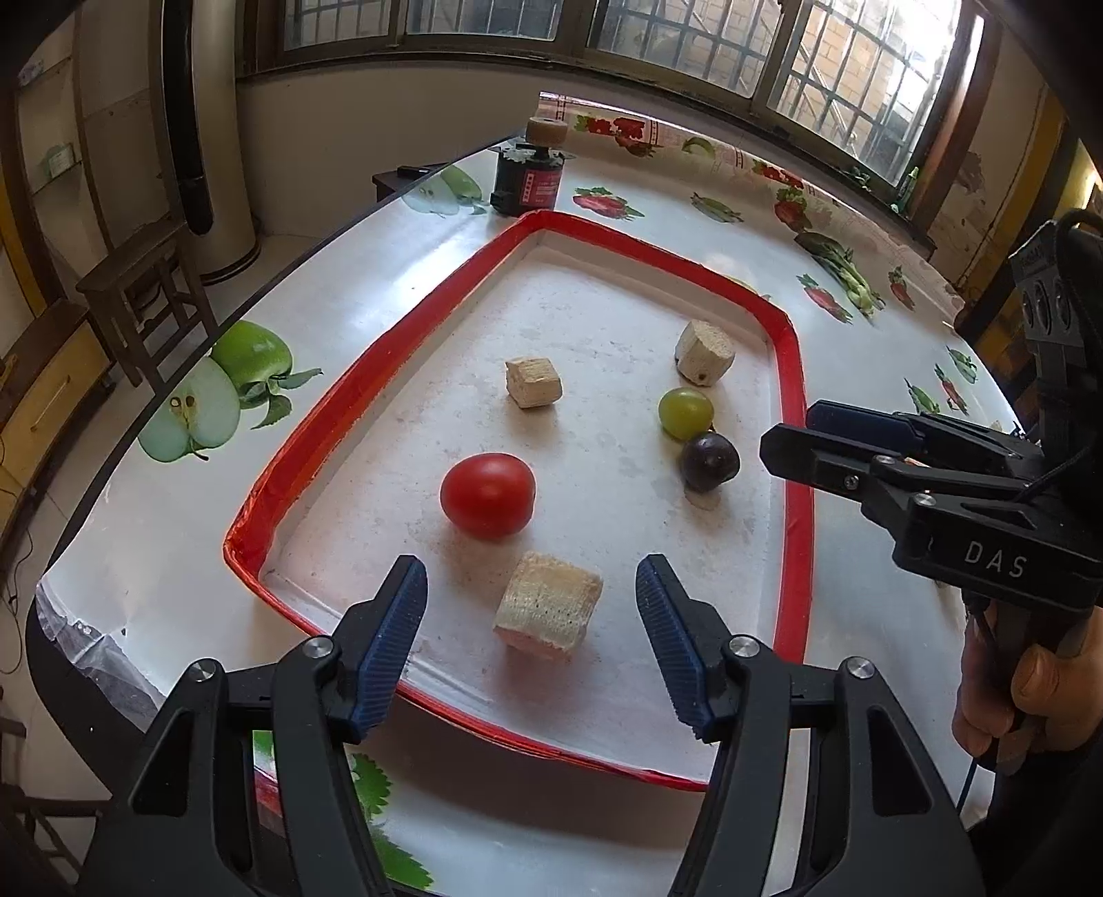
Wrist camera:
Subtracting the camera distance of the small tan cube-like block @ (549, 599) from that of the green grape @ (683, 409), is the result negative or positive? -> Positive.
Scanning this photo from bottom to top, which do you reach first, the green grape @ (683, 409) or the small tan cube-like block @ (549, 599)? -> The small tan cube-like block.
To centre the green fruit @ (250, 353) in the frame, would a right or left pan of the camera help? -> Left.
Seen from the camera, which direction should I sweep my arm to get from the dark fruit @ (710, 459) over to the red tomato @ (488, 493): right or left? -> Left.
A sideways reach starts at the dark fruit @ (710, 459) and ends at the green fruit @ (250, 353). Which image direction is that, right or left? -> Left.
